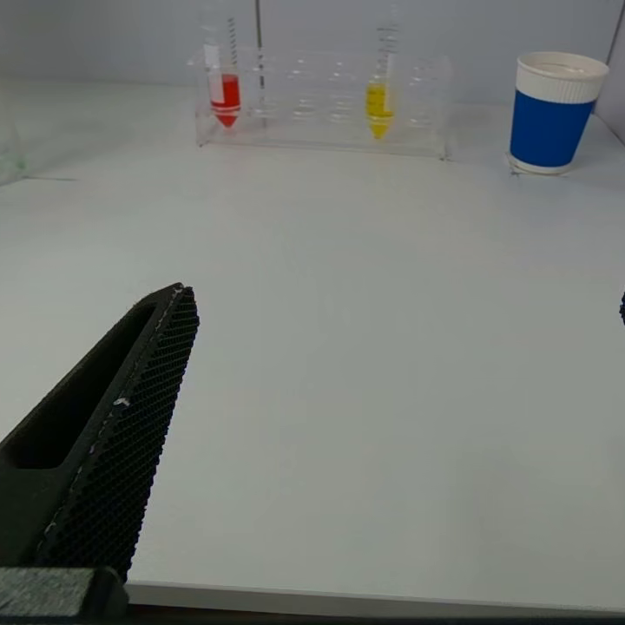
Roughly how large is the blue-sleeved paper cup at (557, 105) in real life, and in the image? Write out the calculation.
Real size ≈ 11.0 cm
Endpoints: (550, 174), (564, 53)
Size in pixels = √((564 − 550)² + (174 − 53)²) = 122 px
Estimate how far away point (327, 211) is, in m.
0.437
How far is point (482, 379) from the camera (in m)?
0.300
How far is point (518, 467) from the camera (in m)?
0.256
